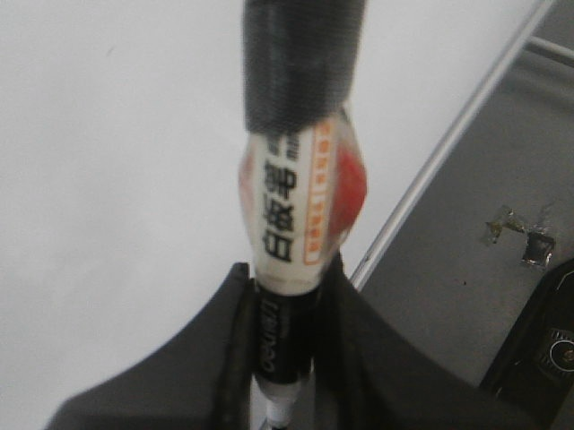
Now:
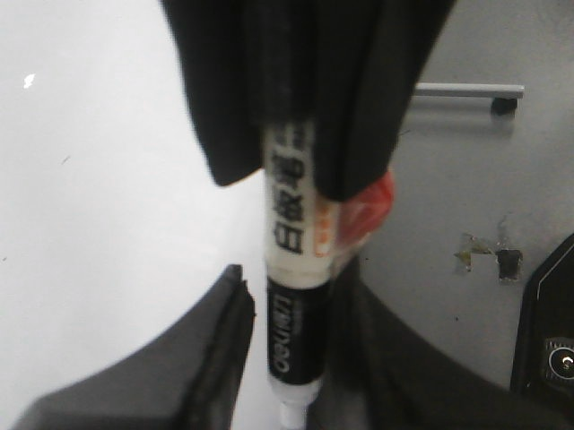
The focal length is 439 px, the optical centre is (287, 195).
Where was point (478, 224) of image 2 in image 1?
[522, 201]
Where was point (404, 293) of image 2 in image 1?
[422, 243]
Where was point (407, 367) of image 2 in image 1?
on the gripper
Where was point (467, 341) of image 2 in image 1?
[467, 306]
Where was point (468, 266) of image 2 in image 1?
[495, 238]
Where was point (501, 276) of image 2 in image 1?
[525, 257]
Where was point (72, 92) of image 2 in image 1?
out of view
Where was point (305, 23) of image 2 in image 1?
moved
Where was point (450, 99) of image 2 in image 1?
[544, 63]
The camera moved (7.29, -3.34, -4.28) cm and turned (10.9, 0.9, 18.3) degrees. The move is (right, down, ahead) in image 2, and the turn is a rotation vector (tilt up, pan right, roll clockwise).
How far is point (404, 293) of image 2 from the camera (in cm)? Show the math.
In image 1: (422, 243)
Lens distortion: small
Corrected for the turn = (422, 243) rotated by (-10.9, -0.9, -18.3) degrees = (440, 283)
Parallax in x = 440 - 404 = 36 px
Pixels from centre = 440 - 287 = 153 px
Depth = (focal length × move right - pixels from centre × move ahead) / parallax = (439 × 7.29 - 153 × (-4.28)) / 36 = (3200.31 - (-654.84)) / 36 = 3855.15 / 36 = 107.1 cm
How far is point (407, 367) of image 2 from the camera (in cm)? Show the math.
In image 1: it moves with the camera, so can't triangulate
Depth ≈ 7.2 cm
